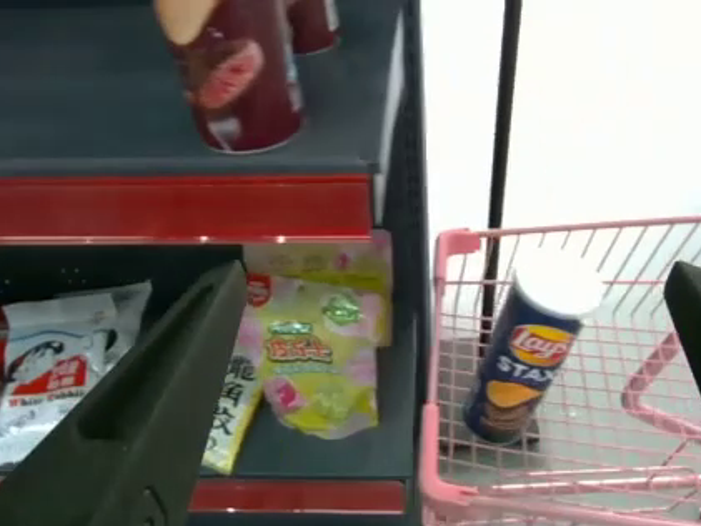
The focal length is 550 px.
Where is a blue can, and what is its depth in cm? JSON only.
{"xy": [555, 297], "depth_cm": 40.5}
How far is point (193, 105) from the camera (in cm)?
31.5
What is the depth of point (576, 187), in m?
1.921
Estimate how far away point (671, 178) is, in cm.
193.9
